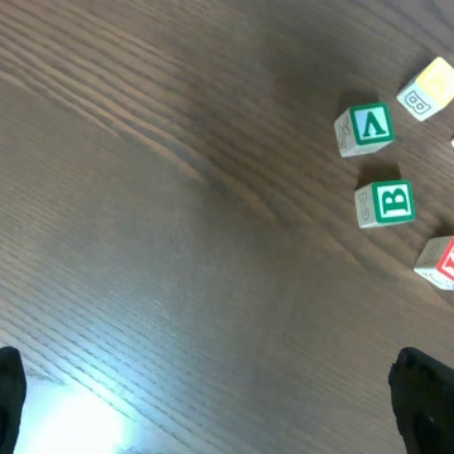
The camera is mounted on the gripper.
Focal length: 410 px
The gripper needs to line up with the block at [435, 86]; what side-to-side move does that take? Answer in centimetres. right 17.5 cm
How far to go forward till I'm level with the block at [435, 86]? Answer in centimetres. 25.3 cm
As the gripper's camera sees it, which way, up or down, to aim at the block at [435, 86]? up
